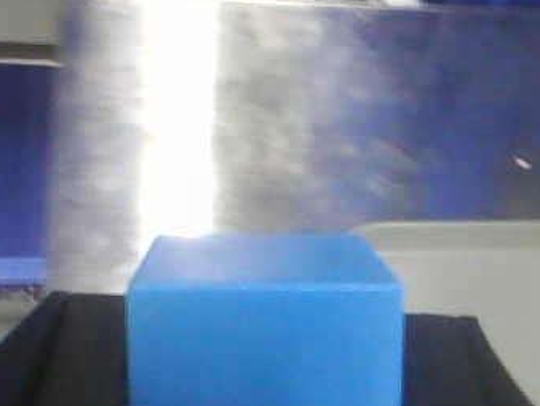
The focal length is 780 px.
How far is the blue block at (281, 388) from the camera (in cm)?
9.6
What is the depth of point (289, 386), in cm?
9.6
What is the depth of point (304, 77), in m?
0.442
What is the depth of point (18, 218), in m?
0.951
